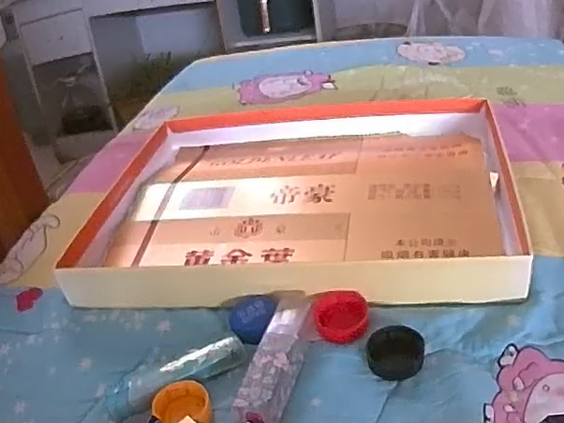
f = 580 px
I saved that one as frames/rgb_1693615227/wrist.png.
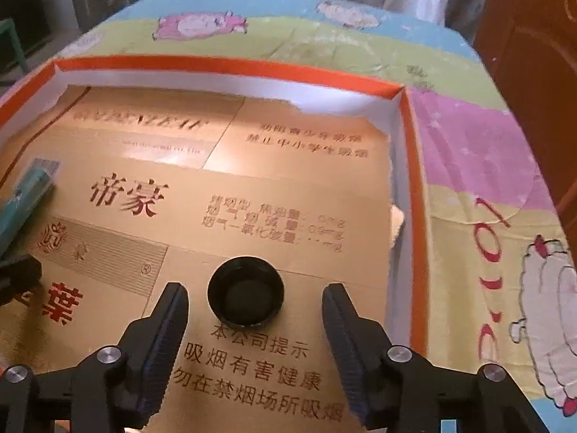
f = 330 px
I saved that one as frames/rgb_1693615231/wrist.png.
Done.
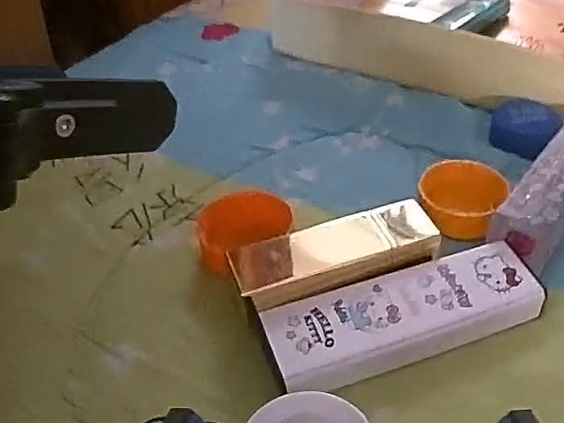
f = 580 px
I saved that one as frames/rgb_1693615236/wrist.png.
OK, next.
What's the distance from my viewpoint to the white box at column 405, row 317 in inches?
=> Approximately 5.9 inches
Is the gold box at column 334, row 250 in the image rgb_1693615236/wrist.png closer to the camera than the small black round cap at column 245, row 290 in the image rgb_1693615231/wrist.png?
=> No
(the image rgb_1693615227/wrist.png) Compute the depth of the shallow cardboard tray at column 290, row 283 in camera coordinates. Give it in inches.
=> Approximately 13.0 inches
